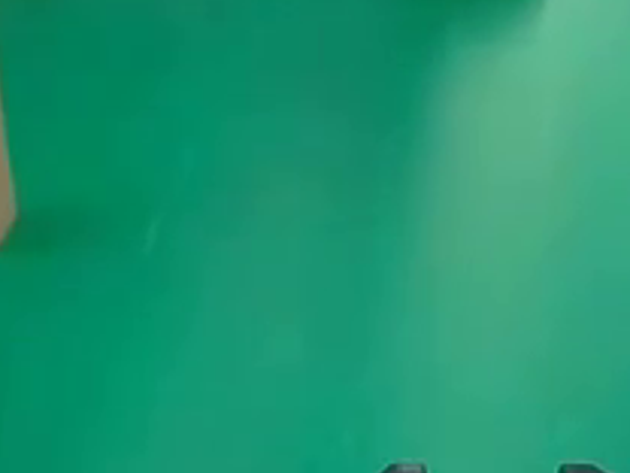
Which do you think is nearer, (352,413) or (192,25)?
(352,413)

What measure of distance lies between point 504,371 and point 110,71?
0.19 m

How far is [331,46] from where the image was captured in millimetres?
422

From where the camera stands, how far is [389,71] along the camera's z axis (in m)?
0.42

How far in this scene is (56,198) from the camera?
1.157 feet

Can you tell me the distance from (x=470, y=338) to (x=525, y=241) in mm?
53

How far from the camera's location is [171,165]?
1.210ft

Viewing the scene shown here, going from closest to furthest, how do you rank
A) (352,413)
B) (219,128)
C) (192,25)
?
(352,413), (219,128), (192,25)

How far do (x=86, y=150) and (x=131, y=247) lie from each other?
0.155ft

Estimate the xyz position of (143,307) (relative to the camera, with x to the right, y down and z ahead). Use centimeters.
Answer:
(-5.5, 2.4, 32.9)

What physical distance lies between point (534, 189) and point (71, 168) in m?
0.17

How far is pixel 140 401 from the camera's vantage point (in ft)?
1.00

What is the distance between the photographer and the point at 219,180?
1.206 feet

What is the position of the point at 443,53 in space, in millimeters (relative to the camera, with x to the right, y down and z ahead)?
(57, -78, 429)

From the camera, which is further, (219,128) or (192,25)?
(192,25)

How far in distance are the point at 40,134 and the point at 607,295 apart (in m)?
0.21

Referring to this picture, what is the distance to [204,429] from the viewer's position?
0.30 m

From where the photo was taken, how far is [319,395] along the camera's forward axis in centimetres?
31.5

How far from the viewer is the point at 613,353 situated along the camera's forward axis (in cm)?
34.1

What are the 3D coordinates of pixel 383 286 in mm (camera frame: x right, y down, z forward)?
(25, 18, 346)

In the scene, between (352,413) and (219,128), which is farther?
(219,128)

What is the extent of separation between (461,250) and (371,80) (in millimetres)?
91

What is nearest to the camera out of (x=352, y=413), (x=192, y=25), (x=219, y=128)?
(x=352, y=413)
